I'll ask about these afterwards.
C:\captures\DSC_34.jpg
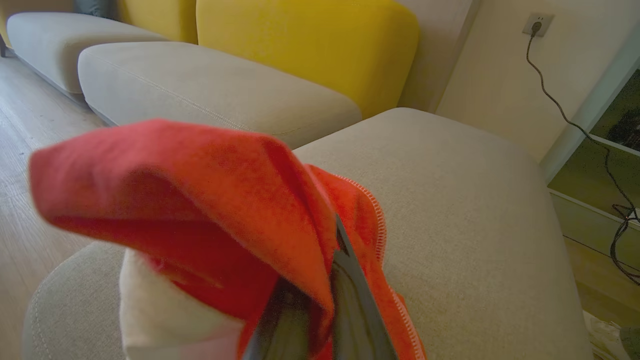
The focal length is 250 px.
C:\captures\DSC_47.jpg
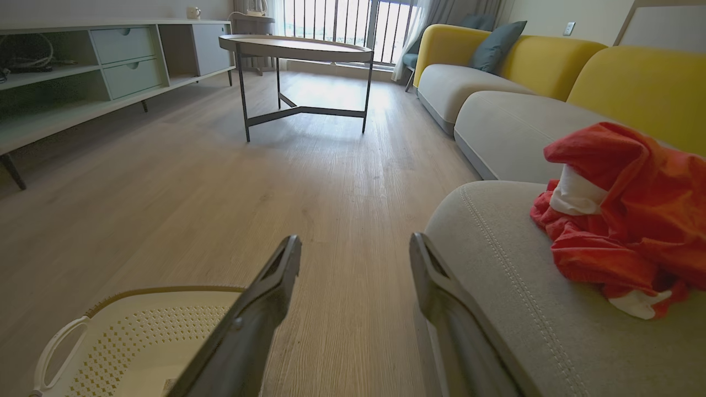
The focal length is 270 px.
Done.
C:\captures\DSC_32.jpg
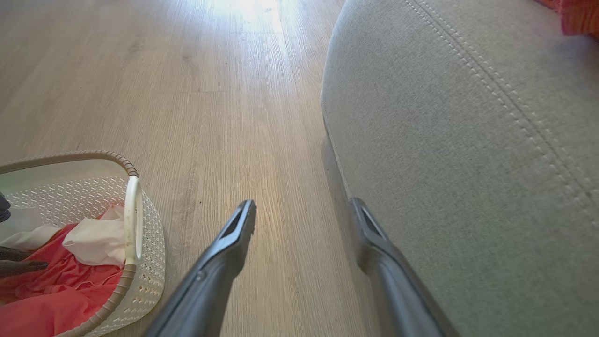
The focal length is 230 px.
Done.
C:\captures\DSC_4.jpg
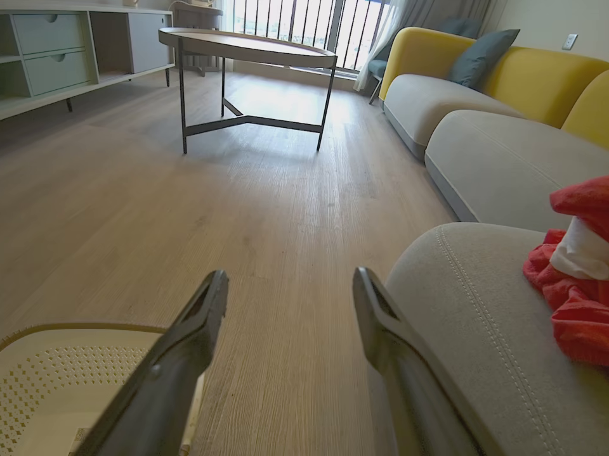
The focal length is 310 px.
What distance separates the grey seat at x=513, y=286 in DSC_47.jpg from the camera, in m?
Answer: Approx. 0.319 meters.
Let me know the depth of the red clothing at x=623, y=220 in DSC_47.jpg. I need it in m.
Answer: Approx. 0.261 meters.
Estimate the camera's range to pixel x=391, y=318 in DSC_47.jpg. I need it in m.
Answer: Approx. 0.636 meters.
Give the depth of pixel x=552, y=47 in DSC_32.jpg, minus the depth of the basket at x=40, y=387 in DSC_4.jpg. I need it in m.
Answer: -0.300 meters.
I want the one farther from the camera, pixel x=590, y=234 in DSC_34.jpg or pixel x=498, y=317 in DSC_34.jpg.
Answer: Pixel x=590, y=234 in DSC_34.jpg.
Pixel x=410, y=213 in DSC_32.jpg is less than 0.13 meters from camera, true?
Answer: No.
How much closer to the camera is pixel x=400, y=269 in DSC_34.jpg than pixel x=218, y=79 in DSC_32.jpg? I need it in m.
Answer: 0.424 meters.
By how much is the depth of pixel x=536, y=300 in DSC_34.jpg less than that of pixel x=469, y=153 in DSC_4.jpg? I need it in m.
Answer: 0.979 meters.
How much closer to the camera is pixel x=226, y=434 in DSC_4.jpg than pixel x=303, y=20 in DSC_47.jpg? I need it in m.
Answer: 2.907 meters.
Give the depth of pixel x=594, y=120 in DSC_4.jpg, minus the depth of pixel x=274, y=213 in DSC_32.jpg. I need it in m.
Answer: 0.929 meters.
